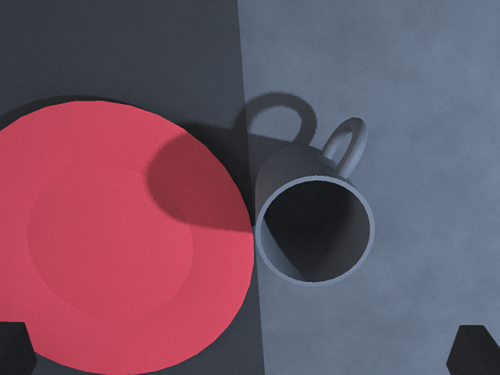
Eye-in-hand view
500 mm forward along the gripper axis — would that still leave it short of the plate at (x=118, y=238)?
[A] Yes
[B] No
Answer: B
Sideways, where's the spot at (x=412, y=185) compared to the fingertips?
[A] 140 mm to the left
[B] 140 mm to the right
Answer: B
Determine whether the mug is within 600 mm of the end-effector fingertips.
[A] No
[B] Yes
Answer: B
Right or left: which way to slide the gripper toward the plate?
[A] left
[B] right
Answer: A
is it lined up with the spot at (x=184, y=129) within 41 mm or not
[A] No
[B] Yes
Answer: A
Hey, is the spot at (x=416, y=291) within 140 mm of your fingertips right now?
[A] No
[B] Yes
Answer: A
